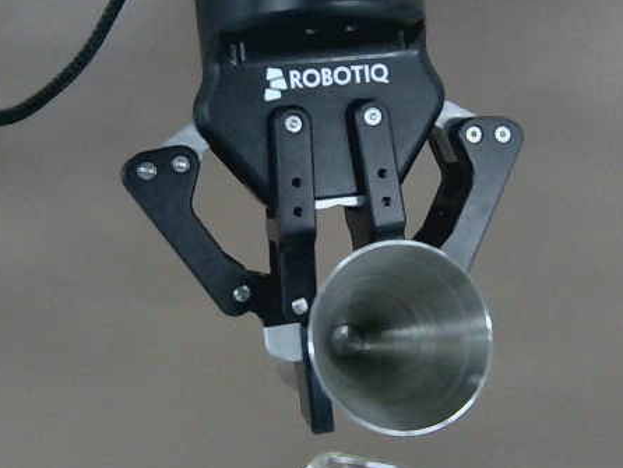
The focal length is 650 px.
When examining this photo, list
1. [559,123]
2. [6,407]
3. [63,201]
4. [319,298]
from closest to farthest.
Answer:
1. [319,298]
2. [6,407]
3. [63,201]
4. [559,123]

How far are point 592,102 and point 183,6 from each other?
36.4 centimetres

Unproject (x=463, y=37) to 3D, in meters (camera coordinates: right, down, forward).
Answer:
(0.134, -0.174, 0.568)

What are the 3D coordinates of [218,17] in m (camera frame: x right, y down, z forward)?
(-0.025, -0.059, 0.174)

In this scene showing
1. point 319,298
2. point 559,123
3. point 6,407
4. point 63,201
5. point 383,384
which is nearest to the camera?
point 319,298

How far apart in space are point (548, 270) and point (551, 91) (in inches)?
6.42

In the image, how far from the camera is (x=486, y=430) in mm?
441

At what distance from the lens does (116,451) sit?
42.8cm

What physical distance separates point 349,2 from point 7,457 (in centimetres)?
39.1

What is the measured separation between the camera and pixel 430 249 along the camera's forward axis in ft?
0.50

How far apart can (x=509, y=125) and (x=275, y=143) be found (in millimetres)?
73

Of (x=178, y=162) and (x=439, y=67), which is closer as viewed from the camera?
(x=178, y=162)

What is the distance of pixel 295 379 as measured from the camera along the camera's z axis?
8.18 inches

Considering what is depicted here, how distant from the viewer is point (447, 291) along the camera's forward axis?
16.1 cm

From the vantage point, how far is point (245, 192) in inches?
19.79

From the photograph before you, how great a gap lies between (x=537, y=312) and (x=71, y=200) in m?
0.36

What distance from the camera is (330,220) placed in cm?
49.7

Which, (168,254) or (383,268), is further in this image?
(168,254)

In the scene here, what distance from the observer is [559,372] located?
45.8 centimetres

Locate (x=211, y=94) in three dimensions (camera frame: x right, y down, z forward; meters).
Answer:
(-0.028, -0.040, 0.183)

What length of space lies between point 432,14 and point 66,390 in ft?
1.42

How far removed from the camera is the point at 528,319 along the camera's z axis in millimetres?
472

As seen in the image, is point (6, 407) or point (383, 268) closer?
point (383, 268)
